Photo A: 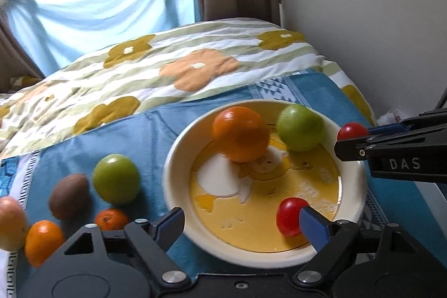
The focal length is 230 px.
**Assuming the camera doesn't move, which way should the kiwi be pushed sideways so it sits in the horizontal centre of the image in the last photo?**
right

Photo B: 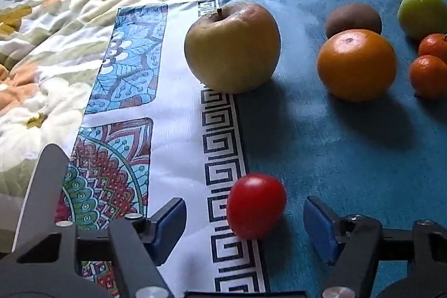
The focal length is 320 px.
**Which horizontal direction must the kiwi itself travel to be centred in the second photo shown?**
left

